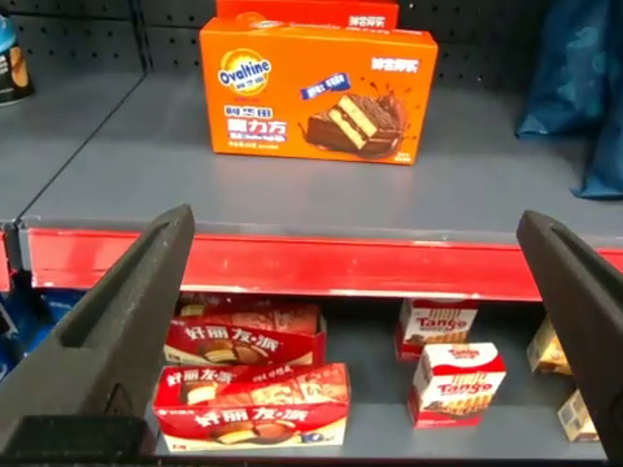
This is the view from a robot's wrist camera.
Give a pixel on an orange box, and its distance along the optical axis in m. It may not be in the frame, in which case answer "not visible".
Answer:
x=318, y=87, 0.335 metres
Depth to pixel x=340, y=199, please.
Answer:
0.324 metres
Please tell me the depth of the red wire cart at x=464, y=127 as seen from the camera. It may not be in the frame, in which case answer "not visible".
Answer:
not visible
